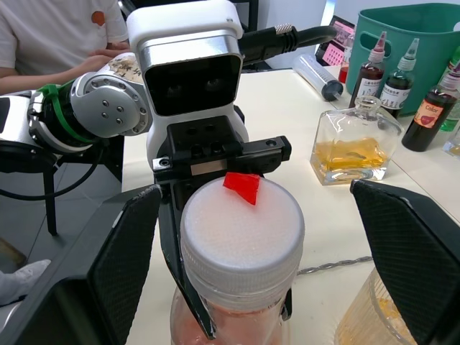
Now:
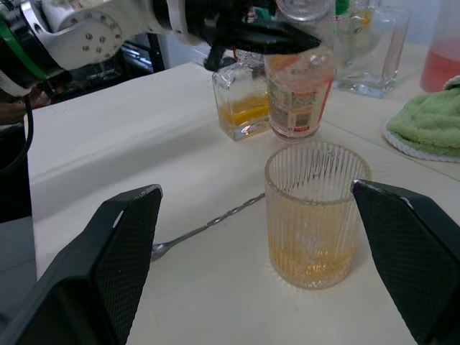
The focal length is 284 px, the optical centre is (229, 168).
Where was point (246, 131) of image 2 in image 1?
[336, 177]
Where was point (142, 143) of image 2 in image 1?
hidden
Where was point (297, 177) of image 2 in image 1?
hidden
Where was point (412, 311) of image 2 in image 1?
on the gripper
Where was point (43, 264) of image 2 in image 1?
hidden
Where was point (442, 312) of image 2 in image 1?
on the gripper
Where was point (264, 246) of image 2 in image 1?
[332, 325]
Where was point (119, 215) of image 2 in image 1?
on the gripper
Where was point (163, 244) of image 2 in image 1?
hidden
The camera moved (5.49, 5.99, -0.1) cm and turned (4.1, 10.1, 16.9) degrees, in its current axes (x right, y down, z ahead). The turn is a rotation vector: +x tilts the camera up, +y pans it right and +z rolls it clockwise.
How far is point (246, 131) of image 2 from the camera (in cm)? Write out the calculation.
In image 1: (336, 177)
Lens distortion: small
With the camera's turn undone = (336, 177) rotated by (-4.1, -10.1, -16.9) degrees = (284, 173)
Parallax in y = 173 - 131 = 42 px
Pixels from centre = 173 - 168 = 5 px
Depth = (focal length * move down - pixels from centre * move ahead) / parallax = (284 * 5.99 - 5 * (-0.1)) / 42 = (1701.16 - (-0.5)) / 42 = 1701.66 / 42 = 40.5 cm
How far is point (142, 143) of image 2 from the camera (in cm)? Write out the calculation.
In image 1: hidden, so can't triangulate
Depth by eye ≈ 41.9 cm
